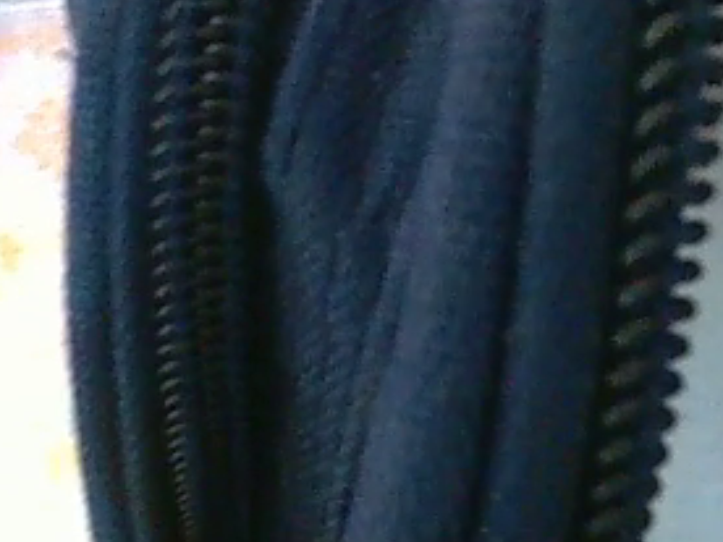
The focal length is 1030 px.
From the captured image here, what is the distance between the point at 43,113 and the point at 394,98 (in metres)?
0.664

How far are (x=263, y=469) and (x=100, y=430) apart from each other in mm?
16

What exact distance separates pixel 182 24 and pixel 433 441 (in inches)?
1.81

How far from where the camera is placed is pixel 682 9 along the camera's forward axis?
5.8 cm

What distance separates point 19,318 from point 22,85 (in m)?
0.162

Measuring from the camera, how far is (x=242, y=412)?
0.095 metres

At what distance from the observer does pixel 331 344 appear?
0.279ft

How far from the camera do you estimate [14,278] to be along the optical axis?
678mm

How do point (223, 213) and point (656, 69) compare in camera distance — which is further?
point (223, 213)

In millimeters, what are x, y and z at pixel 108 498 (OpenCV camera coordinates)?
(-24, 22, 99)

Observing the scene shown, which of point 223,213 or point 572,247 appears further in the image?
point 223,213

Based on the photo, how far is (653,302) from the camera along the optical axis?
6.0 cm

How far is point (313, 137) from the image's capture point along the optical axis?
0.084m

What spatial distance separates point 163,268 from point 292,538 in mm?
27

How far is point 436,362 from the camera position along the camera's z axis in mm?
62

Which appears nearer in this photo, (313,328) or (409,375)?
(409,375)

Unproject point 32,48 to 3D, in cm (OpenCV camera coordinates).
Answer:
(-23.0, -15.6, 70.2)

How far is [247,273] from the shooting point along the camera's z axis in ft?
0.305

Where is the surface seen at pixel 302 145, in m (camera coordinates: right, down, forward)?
(-0.005, -0.011, 0.085)

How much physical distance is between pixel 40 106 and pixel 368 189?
0.664 m

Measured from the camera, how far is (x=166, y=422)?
9.4 cm
